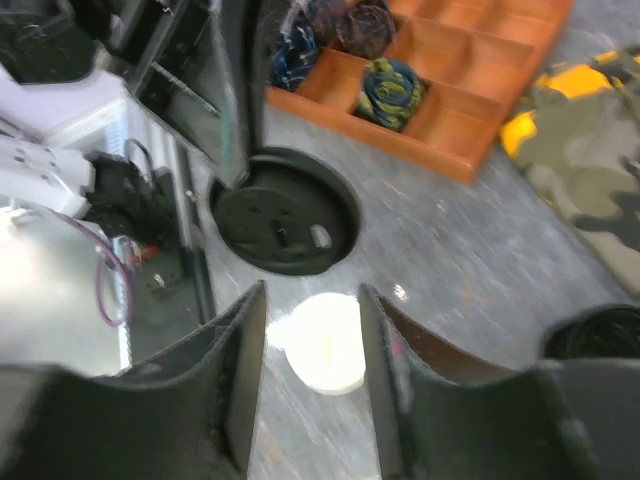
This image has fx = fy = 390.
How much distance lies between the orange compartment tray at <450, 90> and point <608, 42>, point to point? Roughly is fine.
Around 8 inches
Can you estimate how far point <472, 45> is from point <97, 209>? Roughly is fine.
Around 20 inches
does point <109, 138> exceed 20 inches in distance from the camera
Yes
